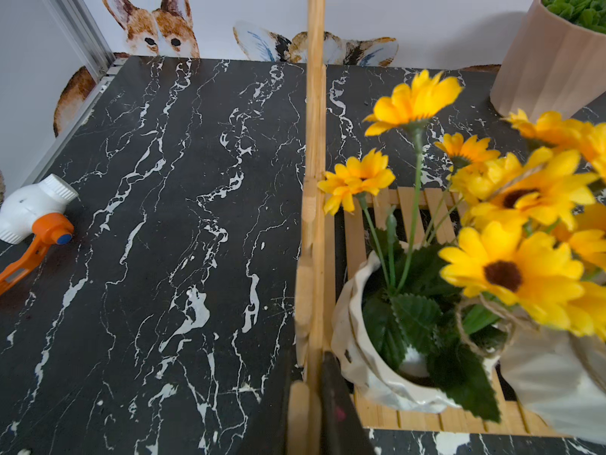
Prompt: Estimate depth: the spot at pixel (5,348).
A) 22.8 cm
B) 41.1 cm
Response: A

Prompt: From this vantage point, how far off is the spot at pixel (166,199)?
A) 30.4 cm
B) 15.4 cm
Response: A

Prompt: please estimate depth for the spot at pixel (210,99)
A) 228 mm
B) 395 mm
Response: B

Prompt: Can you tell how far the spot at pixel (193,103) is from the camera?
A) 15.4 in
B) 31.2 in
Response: A

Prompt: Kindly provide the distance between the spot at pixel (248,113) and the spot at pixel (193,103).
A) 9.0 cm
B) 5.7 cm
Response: A

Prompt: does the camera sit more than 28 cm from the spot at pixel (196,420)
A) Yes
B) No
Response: B

